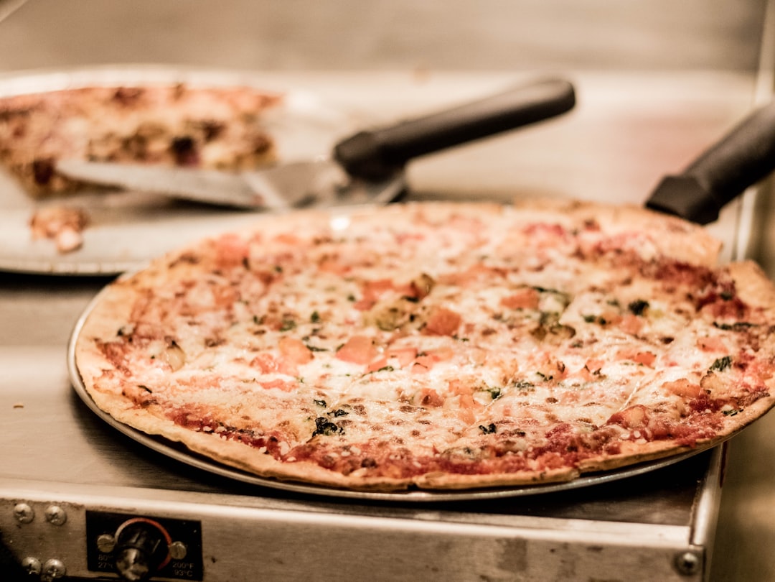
camera distance: the round metal pizza pan at pixel (x=346, y=493) less than the black handle at pixel (x=452, y=128)?
a. No
b. Yes
=> b. Yes
If you stretched a string from pixel (x=481, y=127) straight to the round metal pizza pan at pixel (x=346, y=493), how long would it be?
a. 23.4 centimetres
b. 32.9 centimetres
=> b. 32.9 centimetres
What's the distance to pixel (x=581, y=118) from the camera position?
a. 177.5 centimetres
b. 103.0 centimetres
=> b. 103.0 centimetres
At what distance from the camera does pixel (x=255, y=419) appear?
a. 37.4 centimetres
b. 67.9 centimetres
c. 123.5 centimetres
=> b. 67.9 centimetres
What's the distance between the black handle at pixel (x=452, y=128) and pixel (x=255, y=419)?
a. 28.5 centimetres
b. 12.0 centimetres
c. 18.5 centimetres
=> a. 28.5 centimetres
Estimate the distance between the camera and pixel (x=529, y=320).
a. 75.9 centimetres
b. 116.2 centimetres
=> a. 75.9 centimetres
Tell me the distance from the camera to pixel (x=481, y=127).
a. 58.1 centimetres
b. 24.6 centimetres
c. 89.1 centimetres
d. 37.8 centimetres
=> c. 89.1 centimetres
Using depth, how far is pixel (x=581, y=118) from pixel (x=529, y=320)?
a. 31.2 centimetres
b. 56.2 centimetres
=> a. 31.2 centimetres
